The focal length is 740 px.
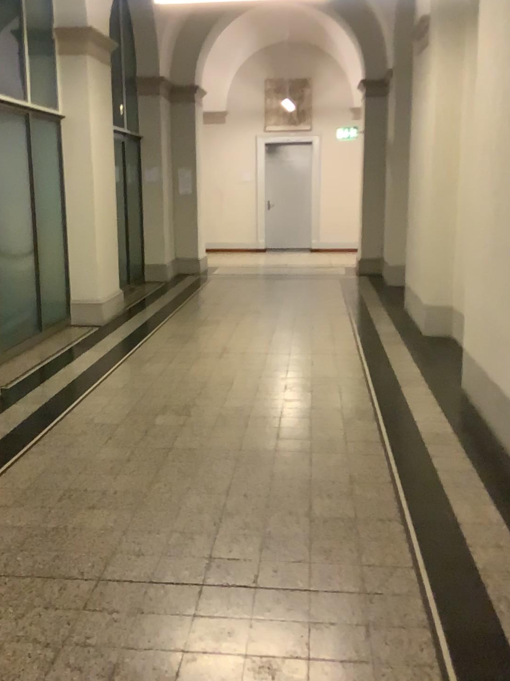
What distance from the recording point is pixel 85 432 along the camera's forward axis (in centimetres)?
444

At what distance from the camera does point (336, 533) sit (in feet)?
10.4

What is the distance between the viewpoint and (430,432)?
4.36m

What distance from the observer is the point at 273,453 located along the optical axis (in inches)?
161

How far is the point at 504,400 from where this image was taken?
13.7 feet

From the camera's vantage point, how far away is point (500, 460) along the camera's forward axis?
3.95 meters

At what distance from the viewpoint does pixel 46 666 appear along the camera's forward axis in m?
2.33

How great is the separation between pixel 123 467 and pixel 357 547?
1.41 metres

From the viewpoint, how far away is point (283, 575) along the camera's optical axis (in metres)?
2.85

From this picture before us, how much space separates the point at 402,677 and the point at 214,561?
0.91 metres

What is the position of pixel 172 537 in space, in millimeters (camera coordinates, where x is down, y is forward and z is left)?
(826, 3151, 350)

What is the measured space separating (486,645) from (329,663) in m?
0.51

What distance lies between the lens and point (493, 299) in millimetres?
4250

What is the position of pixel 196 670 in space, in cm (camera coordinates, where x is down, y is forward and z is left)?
(101, 231, 18)

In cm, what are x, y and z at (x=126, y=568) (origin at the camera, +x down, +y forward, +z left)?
(88, 290, 50)
